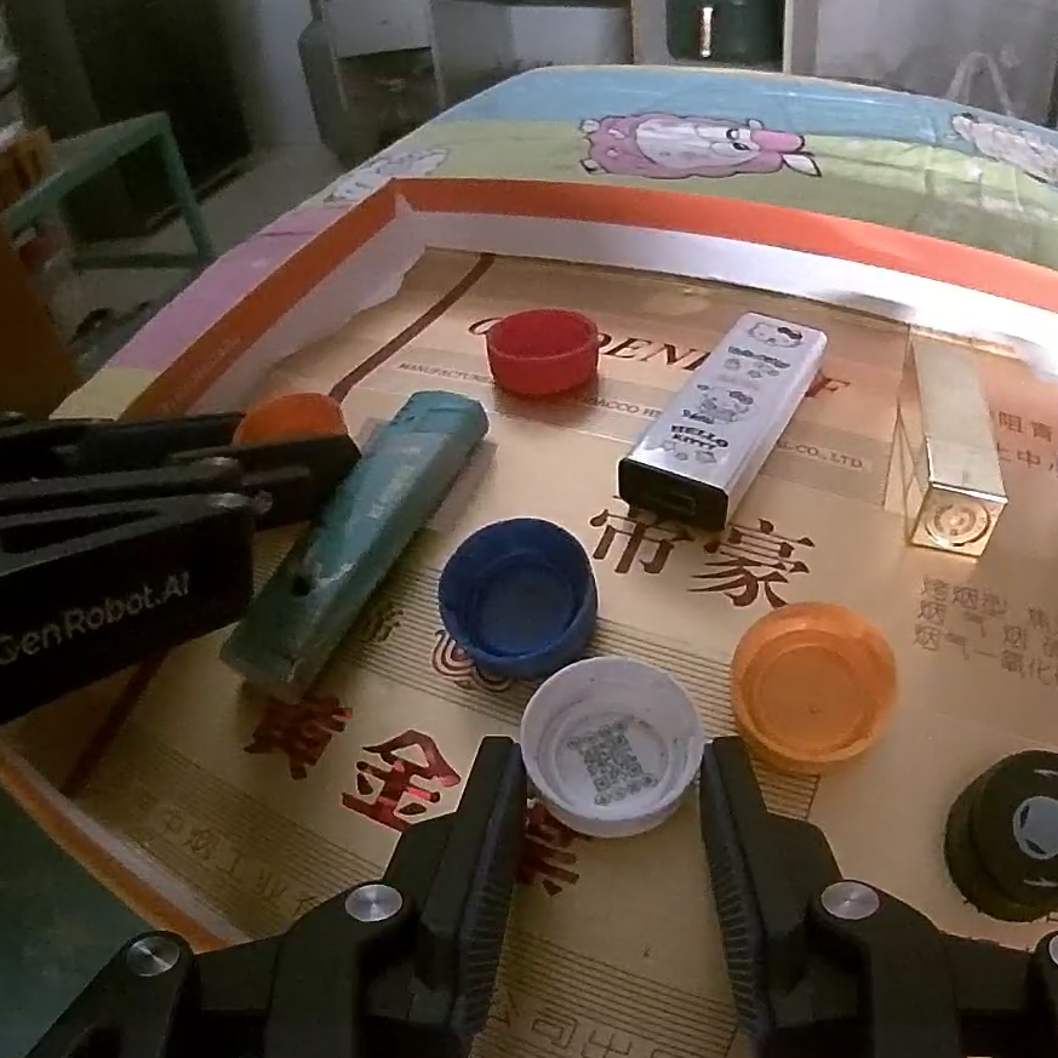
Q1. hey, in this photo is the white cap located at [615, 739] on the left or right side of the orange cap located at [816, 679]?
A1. Left

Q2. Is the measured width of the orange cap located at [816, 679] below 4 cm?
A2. Yes

